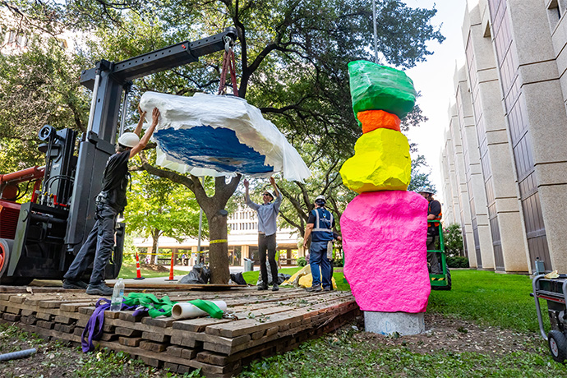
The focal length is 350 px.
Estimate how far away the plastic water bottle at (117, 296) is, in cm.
330.9
